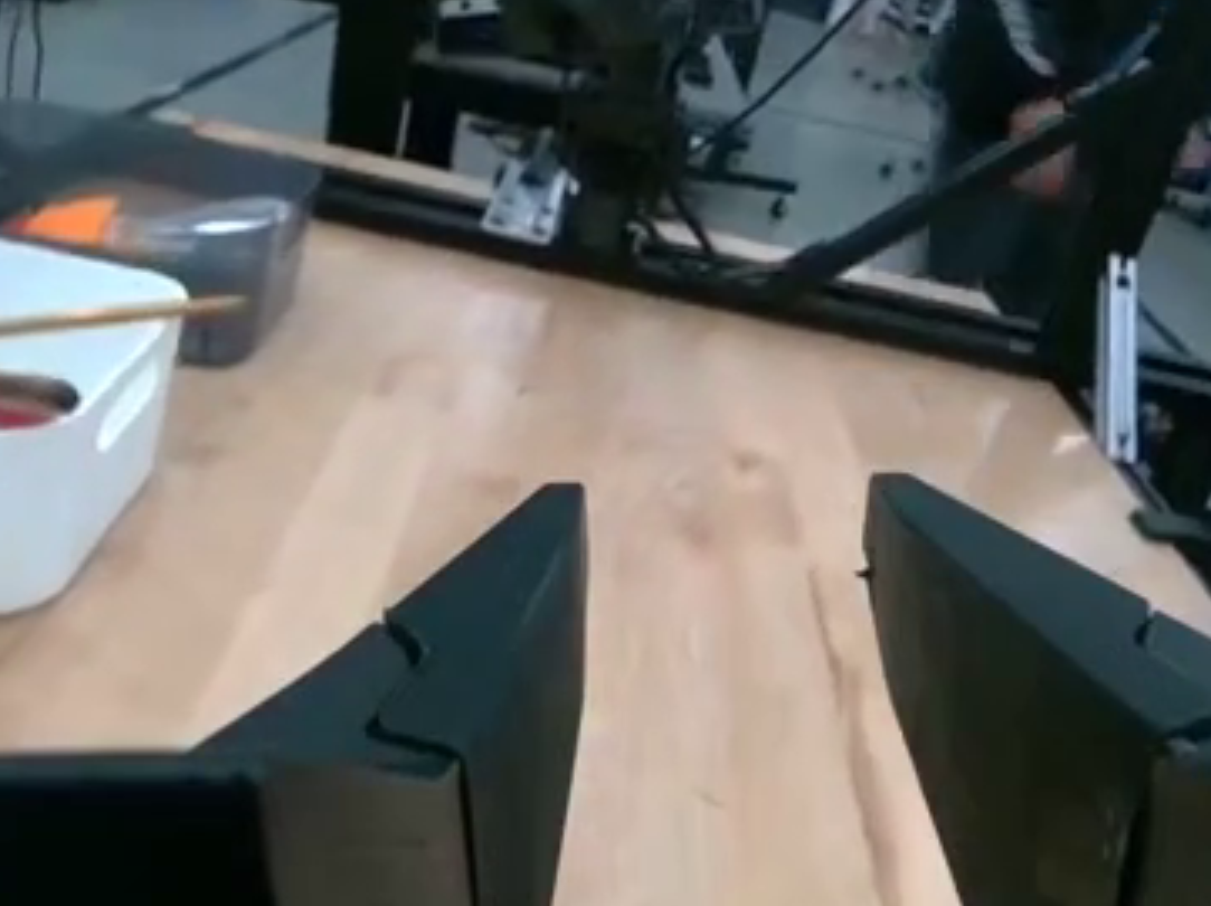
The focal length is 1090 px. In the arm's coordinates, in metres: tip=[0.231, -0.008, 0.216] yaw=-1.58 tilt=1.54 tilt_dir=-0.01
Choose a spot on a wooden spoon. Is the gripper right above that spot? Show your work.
Wooden spoon: pixel (88, 320)
Going straight down, the gripper lands: below the picture
Gap right in the picture: about -0.194 m
Gap up in the picture: about 0.305 m
Picture right, in the arm's axes = (cos(yaw), sin(yaw)) = (cos(-1.58), sin(-1.58)) = (-0.009, -1.000)
Picture up, in the arm's axes = (-sin(yaw), cos(yaw)) = (1.000, -0.009)
Move = gap right * picture right + gap up * picture up = -0.194 * (-0.009, -1.000) + 0.305 * (1.000, -0.009) = (0.307, 0.191) m
Target = tip + move = (0.231, -0.008) + (0.307, 0.191) = (0.538, 0.183) m
Length of the move = sqrt(0.307^2 + 0.191^2) = 0.362 m
Lined up (within 0.02 m)? 0.362 >= 0.02, so no
